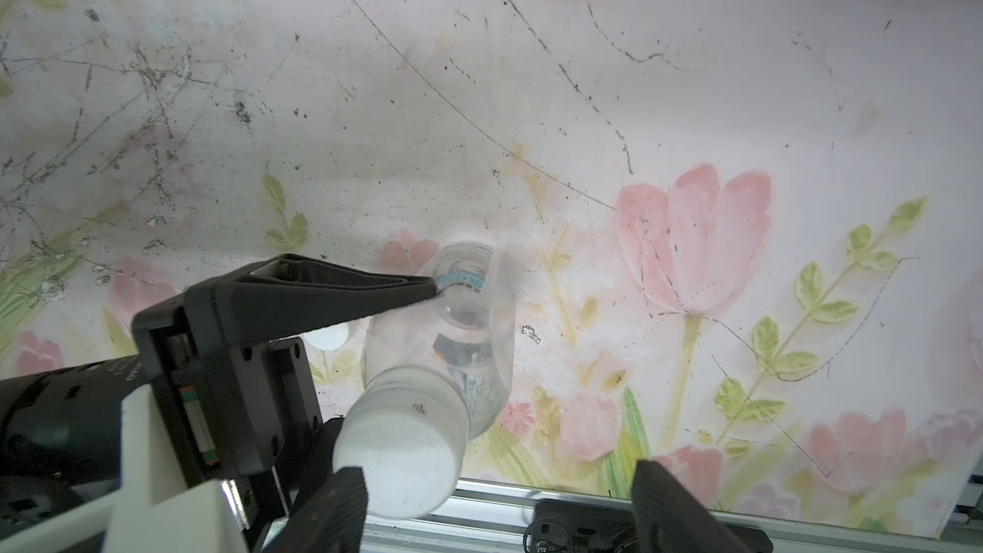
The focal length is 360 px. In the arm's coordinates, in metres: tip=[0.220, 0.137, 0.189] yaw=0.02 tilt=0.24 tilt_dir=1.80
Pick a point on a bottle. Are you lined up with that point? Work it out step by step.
Bottle: pixel (437, 359)
Spot straight below the gripper: (510, 290)
Offset right in the image ≈ -0.025 m
Offset up in the image ≈ 0.012 m (as if seen from straight overhead; perspective puts the point's pixel below the landing spot)
Image right, in the arm's axes = (cos(yaw), sin(yaw)) = (cos(0.02), sin(0.02)) = (1.000, 0.020)
Image up, in the arm's axes = (-sin(yaw), cos(yaw)) = (-0.020, 1.000)
Move = offset right × image right + offset up × image up = -0.025 × (1.000, 0.020) + 0.012 × (-0.020, 1.000) = (-0.025, 0.011) m
Goal = tip + move = (0.220, 0.137) + (-0.025, 0.011) = (0.195, 0.148) m
Distance to move = √((-0.025)² + 0.011²) = 0.027 m
Lined up (within 0.02 m)? 0.027 ≥ 0.02, so no
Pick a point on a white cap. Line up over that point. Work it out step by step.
White cap: pixel (405, 424)
Spot straight below the gripper: (510, 290)
Offset right in the image ≈ -0.029 m
Offset up in the image ≈ 0.007 m (as if seen from straight overhead; perspective puts the point's pixel below the landing spot)
Image right, in the arm's axes = (cos(yaw), sin(yaw)) = (cos(0.02), sin(0.02)) = (1.000, 0.020)
Image up, in the arm's axes = (-sin(yaw), cos(yaw)) = (-0.020, 1.000)
Move = offset right × image right + offset up × image up = -0.029 × (1.000, 0.020) + 0.007 × (-0.020, 1.000) = (-0.029, 0.006) m
Goal = tip + move = (0.220, 0.137) + (-0.029, 0.006) = (0.191, 0.143) m
Distance to move = √((-0.029)² + 0.006²) = 0.030 m
Already lined up (within 0.02 m)? 0.030 ≥ 0.02, so no
